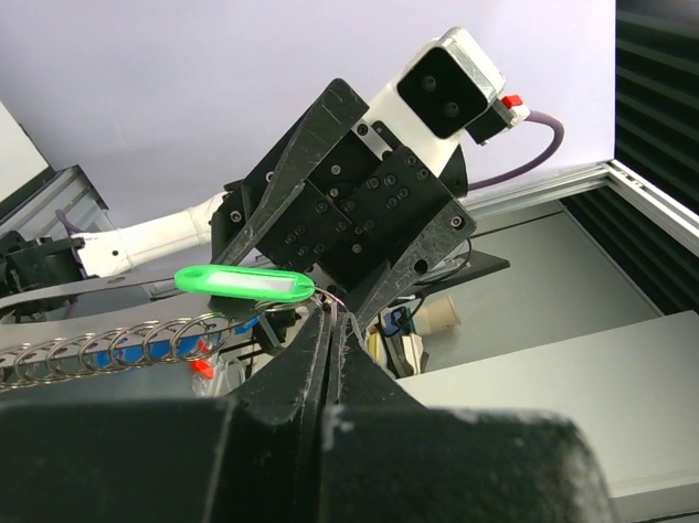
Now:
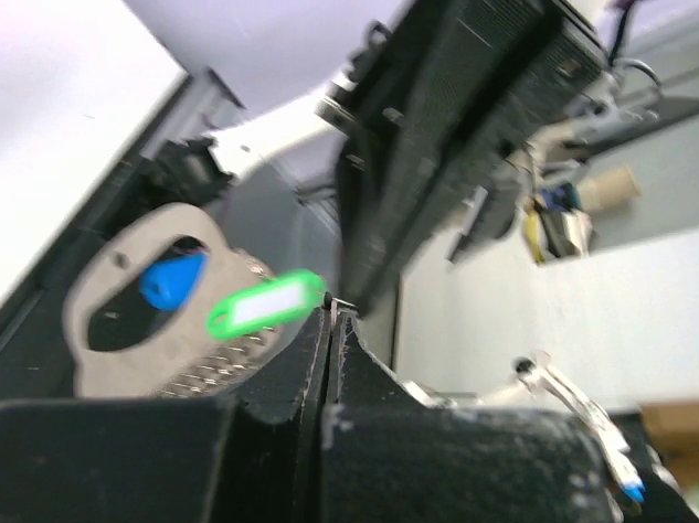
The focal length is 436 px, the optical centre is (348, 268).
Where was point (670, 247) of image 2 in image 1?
[484, 370]
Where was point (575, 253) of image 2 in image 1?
[411, 372]
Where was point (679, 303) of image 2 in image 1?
hidden
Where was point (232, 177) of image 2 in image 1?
[94, 278]
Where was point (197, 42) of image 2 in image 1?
[67, 139]
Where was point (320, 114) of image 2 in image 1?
moved
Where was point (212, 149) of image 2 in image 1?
[77, 250]
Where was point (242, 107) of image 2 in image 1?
[106, 208]
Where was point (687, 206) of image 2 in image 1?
[494, 336]
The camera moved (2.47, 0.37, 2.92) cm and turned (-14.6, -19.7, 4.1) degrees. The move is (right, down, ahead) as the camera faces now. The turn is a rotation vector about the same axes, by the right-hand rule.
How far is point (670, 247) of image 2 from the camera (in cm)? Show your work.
Match in image 1: (484, 370)
Lens distortion: small
Without the rotation = (484, 370) rotated by (14.6, 19.7, -4.1) degrees = (675, 247)
Shift in x = 675 - 670 = 5 px, too small to triangulate
Depth ≈ 220.9 cm
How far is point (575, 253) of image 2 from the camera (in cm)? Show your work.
Match in image 1: (411, 372)
Lens distortion: small
Without the rotation = (411, 372) rotated by (14.6, 19.7, -4.1) degrees = (580, 253)
Shift in x = 580 - 575 = 5 px, too small to triangulate
Depth ≈ 254.0 cm
